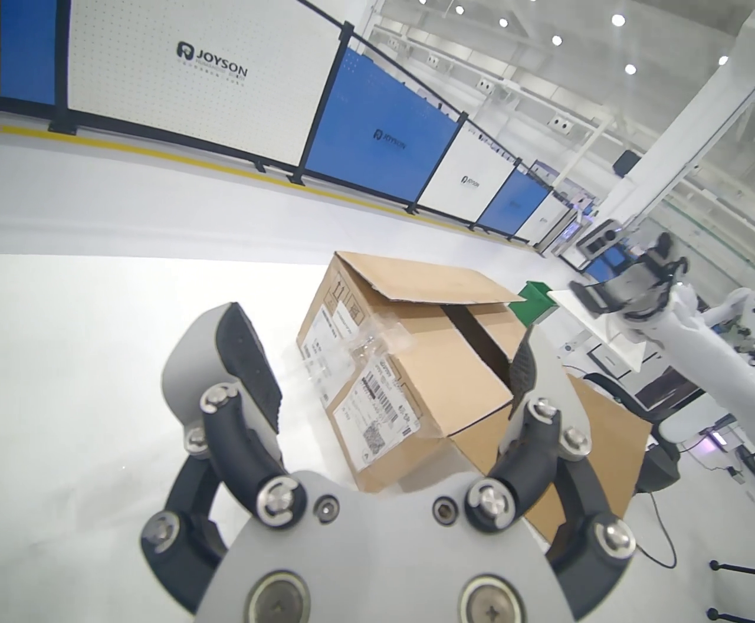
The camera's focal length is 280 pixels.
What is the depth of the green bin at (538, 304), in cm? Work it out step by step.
Physical span ≈ 23.6 cm
Opposite edges: (522, 289), (544, 315)
Span in pixels = sqrt((544 - 522)^2 + (315 - 289)^2) = 34 px
Depth = focal length * physical span / span in pixels = 280 * 23.6 / 34 = 194.4 cm
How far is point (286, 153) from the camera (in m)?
2.256
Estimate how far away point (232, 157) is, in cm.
214.5
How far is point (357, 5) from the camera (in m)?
3.989
